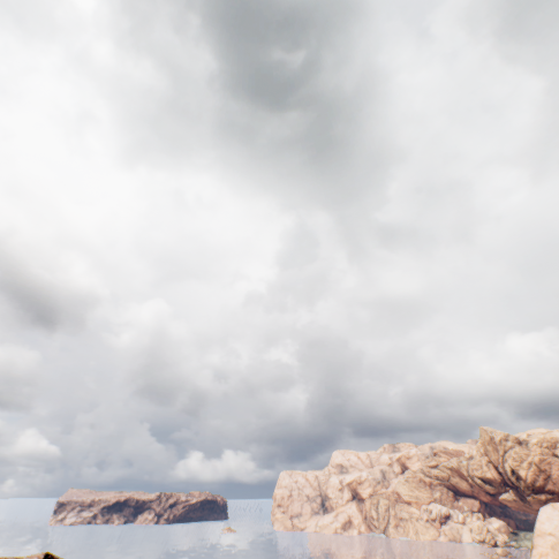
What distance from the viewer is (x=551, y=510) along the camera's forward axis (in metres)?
83.2

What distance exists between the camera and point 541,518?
83.0m

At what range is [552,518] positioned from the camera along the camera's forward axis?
81.8 meters

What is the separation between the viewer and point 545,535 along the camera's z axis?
264 feet
